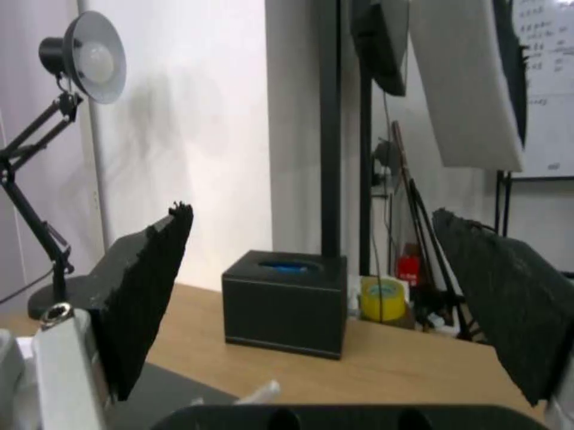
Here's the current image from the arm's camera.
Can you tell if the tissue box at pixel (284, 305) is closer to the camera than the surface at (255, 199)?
Yes.
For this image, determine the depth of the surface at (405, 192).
2573 mm.
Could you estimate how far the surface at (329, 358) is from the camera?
448 mm.
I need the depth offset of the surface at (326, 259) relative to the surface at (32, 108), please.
-318 mm.
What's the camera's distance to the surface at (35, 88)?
835 mm.
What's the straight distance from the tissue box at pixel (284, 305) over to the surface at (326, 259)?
117 mm.
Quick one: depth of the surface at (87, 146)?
796 mm.
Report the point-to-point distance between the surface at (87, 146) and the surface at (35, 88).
224 mm.
